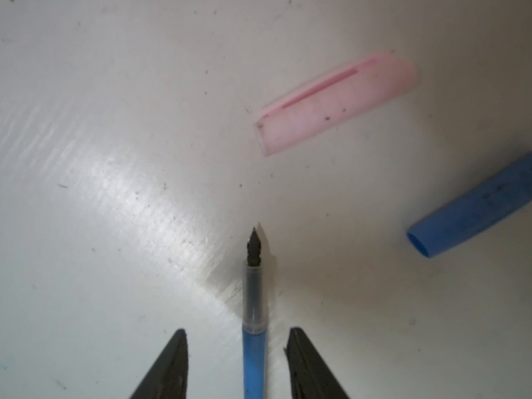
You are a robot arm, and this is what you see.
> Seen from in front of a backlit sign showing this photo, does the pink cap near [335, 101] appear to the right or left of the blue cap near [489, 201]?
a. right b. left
b.
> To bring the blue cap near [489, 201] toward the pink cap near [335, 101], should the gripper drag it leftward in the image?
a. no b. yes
b.
